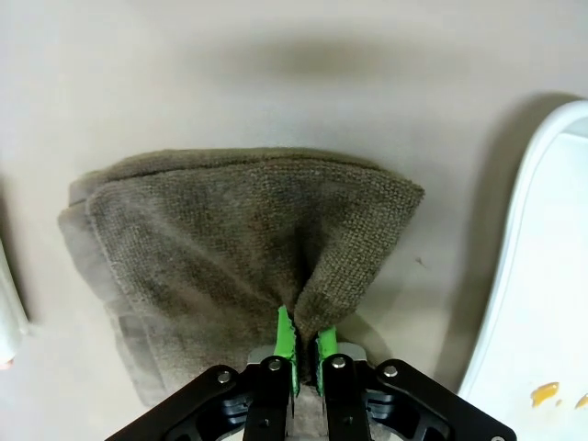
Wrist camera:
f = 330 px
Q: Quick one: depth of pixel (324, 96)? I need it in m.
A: 0.129 m
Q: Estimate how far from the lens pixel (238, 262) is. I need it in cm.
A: 14.2 cm
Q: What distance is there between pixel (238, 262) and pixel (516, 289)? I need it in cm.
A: 14.0 cm
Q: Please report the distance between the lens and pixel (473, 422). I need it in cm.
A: 6.8 cm
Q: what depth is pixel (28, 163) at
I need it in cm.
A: 17.0 cm
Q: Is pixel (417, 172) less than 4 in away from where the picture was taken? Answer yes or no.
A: No
